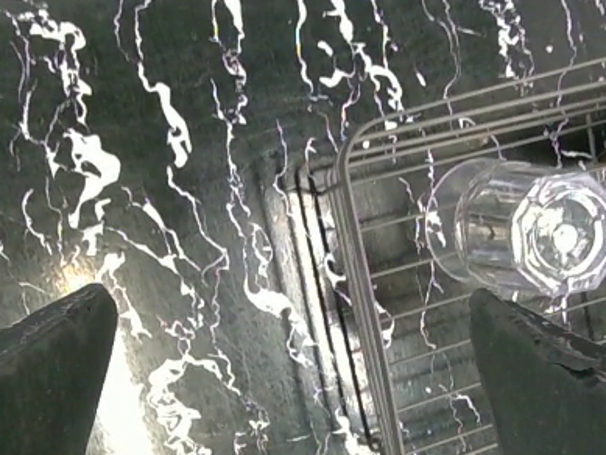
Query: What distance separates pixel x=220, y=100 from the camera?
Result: around 38.5 centimetres
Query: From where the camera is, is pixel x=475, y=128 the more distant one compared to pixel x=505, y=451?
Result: yes
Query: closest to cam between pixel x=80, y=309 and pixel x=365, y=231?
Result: pixel x=80, y=309
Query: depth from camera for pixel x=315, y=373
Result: around 40.7 centimetres
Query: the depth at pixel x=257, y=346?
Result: around 39.8 centimetres
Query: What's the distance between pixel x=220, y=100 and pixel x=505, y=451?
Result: around 30.3 centimetres
